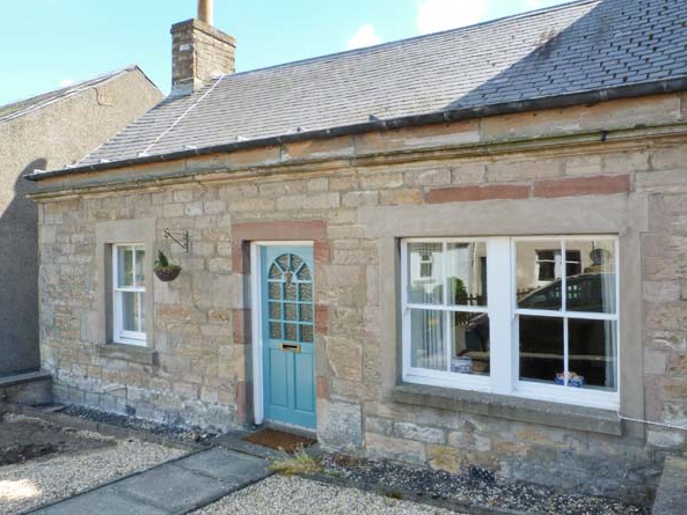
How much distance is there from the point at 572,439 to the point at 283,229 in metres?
3.54

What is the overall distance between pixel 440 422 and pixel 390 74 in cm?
443

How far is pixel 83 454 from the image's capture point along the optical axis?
6.59 metres

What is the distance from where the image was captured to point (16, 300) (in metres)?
9.69

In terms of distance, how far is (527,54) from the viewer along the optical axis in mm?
6339

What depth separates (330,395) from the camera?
6041 mm

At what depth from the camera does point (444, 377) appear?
5563mm

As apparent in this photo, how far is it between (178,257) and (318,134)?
2.64 meters

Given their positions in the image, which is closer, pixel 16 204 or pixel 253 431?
pixel 253 431

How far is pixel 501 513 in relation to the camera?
449 centimetres

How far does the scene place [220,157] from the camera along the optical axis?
6.72 metres

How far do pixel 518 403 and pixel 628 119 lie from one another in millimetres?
2531

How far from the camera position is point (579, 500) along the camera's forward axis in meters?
4.66

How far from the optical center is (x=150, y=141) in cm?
834

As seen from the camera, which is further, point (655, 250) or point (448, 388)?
point (448, 388)

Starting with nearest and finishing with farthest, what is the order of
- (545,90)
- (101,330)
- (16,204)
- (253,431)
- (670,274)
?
(670,274), (545,90), (253,431), (101,330), (16,204)

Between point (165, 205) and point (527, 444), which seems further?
point (165, 205)

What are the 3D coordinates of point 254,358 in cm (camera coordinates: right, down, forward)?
(-107, 121, 681)

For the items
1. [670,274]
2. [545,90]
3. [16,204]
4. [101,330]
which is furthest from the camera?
[16,204]

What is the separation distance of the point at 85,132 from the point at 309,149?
6544 millimetres

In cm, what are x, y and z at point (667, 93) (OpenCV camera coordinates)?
(245, -124, 429)

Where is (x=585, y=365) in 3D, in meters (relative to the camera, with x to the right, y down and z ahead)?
(2.10, 0.94, 4.92)

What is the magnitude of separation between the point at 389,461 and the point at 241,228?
10.0 feet
